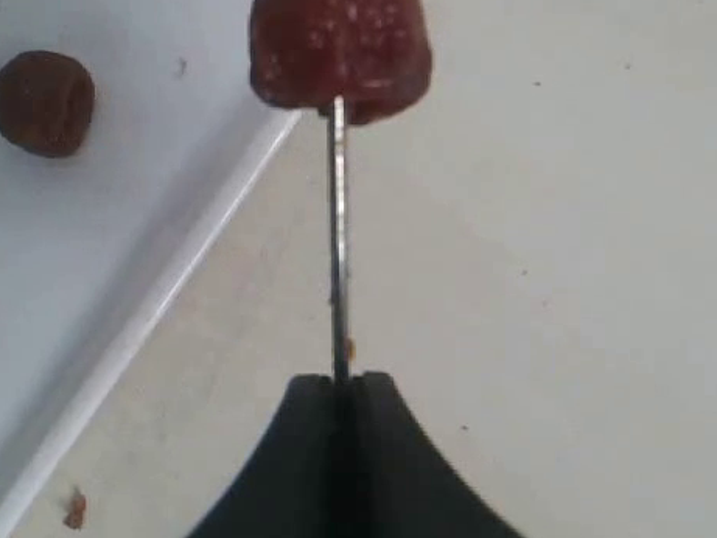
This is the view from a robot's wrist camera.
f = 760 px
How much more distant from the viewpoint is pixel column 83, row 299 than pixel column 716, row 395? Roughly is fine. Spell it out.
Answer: Thirty-nine millimetres
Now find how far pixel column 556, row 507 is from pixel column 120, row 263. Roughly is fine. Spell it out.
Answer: One hundred twenty-seven millimetres
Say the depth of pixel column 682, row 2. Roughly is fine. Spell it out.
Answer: One hundred eighty-four millimetres
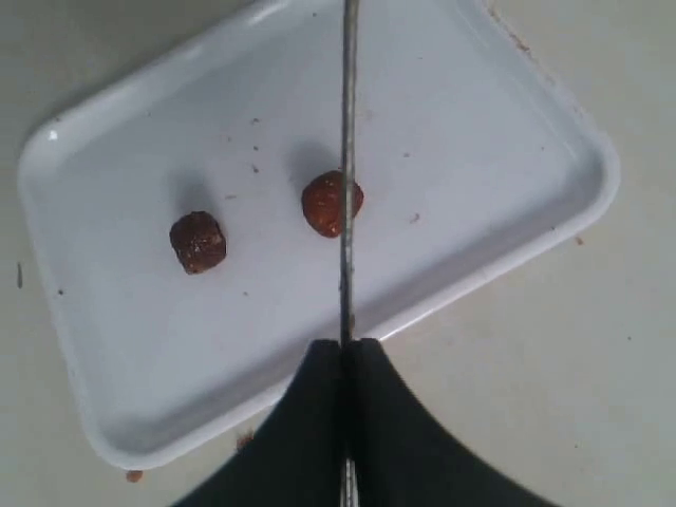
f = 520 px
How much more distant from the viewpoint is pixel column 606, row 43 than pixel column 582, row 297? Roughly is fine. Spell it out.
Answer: Thirty-seven millimetres
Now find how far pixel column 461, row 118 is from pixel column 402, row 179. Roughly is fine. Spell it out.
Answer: Forty-one millimetres
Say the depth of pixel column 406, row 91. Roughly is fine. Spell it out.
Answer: Two hundred sixty-three millimetres
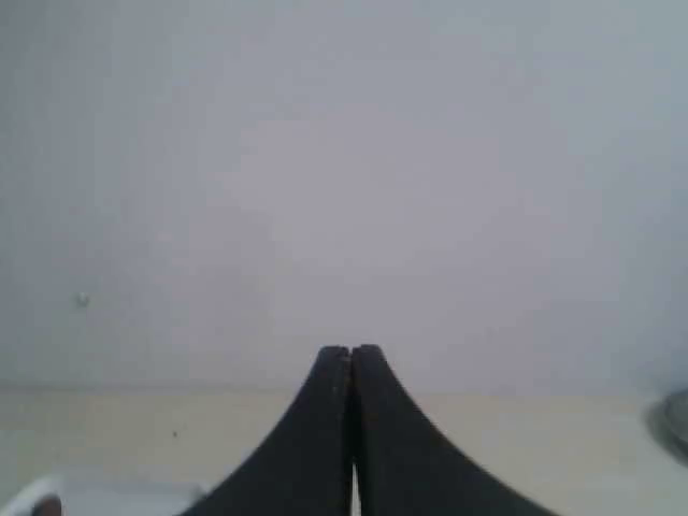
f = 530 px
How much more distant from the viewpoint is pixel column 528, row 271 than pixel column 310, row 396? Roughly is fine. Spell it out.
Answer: Five hundred forty-six millimetres
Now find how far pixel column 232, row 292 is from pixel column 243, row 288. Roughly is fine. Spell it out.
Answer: Sixteen millimetres
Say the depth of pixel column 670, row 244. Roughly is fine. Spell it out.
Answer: Six hundred thirteen millimetres
